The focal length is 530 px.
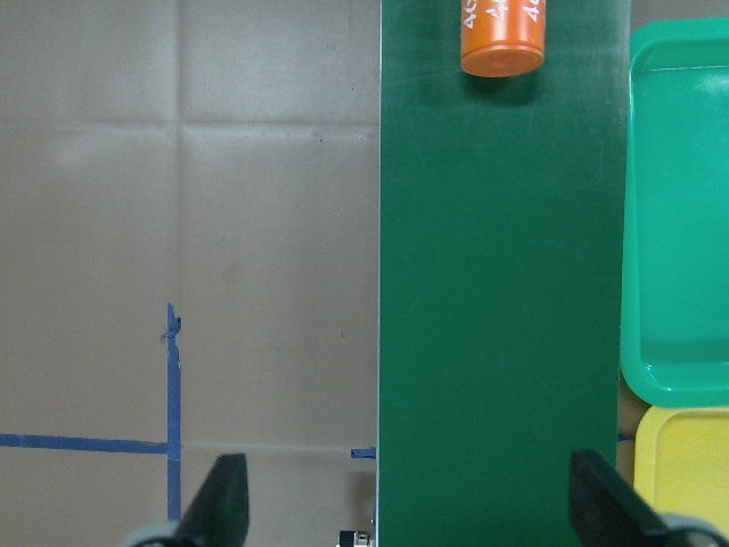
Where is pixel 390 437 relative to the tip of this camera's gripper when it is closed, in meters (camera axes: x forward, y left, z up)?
(0.166, -0.001, -0.043)

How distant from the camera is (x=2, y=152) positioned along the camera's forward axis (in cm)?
40.3

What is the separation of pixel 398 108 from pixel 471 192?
0.218 ft

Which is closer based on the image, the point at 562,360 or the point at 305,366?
the point at 562,360

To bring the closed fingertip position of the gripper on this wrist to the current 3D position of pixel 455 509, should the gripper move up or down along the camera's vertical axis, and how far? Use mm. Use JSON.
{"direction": "down", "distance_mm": 90}

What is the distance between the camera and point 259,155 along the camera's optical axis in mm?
394

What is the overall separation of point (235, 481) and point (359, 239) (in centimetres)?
27.4

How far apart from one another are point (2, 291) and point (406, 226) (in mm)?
324

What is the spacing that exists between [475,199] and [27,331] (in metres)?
0.355

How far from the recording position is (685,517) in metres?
0.394

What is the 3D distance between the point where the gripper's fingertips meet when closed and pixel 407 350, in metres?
0.164

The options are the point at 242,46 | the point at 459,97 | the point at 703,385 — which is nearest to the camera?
the point at 459,97

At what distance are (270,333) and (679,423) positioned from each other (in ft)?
1.027

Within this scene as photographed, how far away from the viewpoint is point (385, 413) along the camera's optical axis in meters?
0.325

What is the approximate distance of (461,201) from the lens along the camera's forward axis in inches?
12.52

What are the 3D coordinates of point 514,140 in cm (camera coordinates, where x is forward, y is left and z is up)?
(31.5, -8.5, 7.7)

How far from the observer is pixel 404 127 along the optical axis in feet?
1.036

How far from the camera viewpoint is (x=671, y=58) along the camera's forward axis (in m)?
0.366

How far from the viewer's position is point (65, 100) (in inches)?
15.69

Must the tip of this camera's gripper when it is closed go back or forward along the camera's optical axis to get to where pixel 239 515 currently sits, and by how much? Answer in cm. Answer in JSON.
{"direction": "back", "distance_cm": 2.3}

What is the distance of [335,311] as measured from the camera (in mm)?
397

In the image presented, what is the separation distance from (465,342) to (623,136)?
155 millimetres

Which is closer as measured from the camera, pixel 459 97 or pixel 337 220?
pixel 459 97

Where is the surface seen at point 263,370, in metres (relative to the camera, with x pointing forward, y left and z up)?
(0.402, 0.082, -0.077)

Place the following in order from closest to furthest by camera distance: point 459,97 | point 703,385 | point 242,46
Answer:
point 459,97 → point 703,385 → point 242,46

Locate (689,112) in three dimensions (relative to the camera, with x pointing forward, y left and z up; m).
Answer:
(0.377, -0.229, 0.114)

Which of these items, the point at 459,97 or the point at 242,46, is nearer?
the point at 459,97
